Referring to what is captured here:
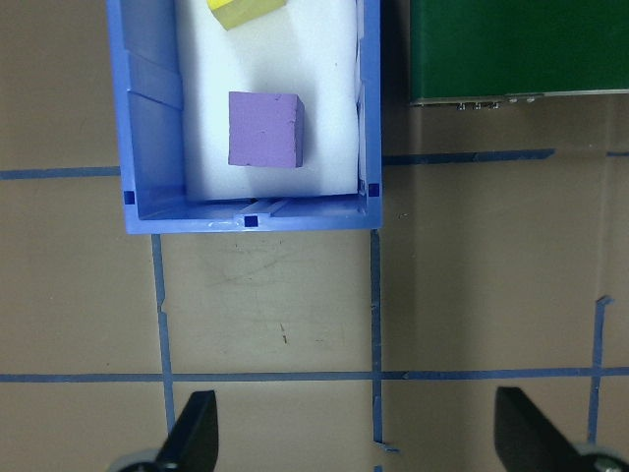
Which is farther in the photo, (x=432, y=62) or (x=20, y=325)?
(x=20, y=325)

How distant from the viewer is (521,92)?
1.249 ft

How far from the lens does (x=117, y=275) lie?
0.51m

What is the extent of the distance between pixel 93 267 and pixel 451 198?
399 millimetres

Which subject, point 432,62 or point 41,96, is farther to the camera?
point 41,96

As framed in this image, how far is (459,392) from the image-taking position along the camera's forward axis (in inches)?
19.96

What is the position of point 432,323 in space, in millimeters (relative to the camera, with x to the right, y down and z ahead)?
(125, 94, 495)

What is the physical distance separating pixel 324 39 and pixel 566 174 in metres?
0.28

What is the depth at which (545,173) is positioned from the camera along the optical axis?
0.46 metres

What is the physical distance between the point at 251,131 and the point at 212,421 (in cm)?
28.2

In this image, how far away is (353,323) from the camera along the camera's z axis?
501 millimetres

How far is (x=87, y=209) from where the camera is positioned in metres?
0.50

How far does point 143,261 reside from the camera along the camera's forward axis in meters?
0.51

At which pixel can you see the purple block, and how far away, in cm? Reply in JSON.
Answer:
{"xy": [264, 130], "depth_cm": 37.8}

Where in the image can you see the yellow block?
(247,13)

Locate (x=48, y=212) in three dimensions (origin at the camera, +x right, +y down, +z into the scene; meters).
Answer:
(-0.299, -0.026, 0.503)

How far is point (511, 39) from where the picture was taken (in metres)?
0.37

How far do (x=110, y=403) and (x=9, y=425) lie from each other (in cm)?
13.6
